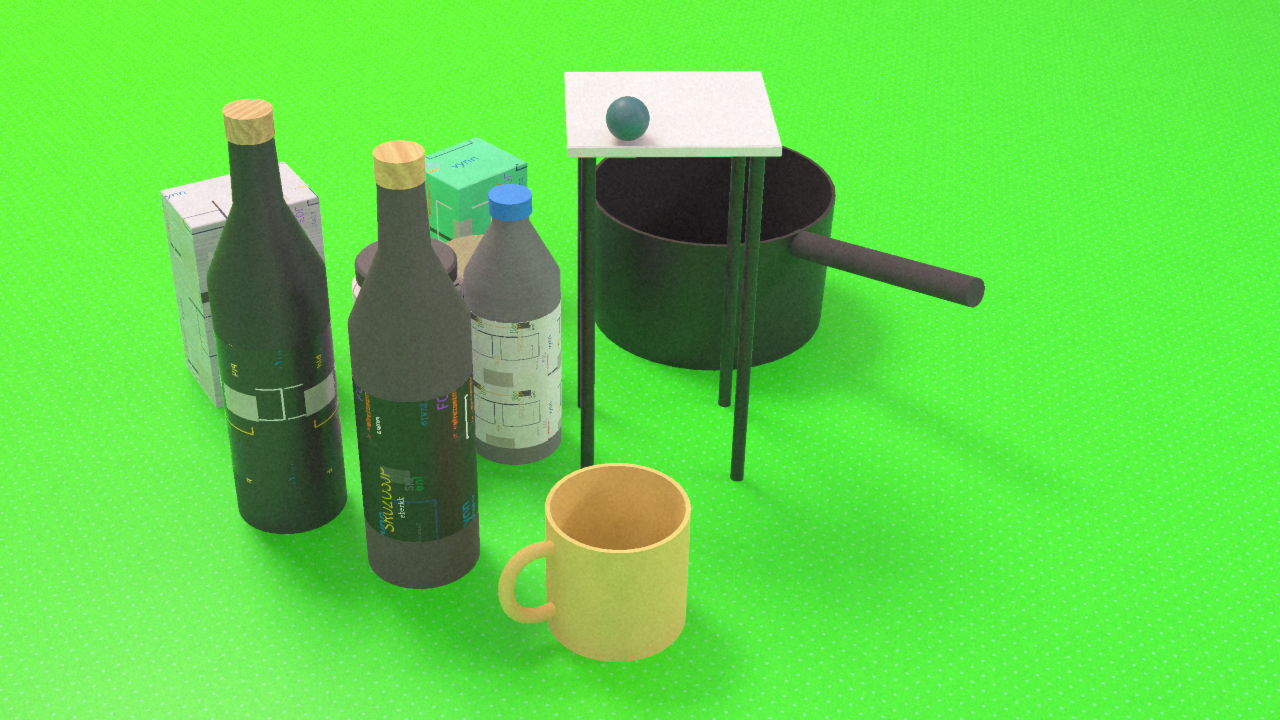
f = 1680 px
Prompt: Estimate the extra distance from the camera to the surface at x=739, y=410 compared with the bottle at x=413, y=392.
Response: approx. 15.7 cm

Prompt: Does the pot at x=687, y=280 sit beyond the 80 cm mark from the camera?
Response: yes

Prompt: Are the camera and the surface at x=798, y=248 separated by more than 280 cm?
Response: no

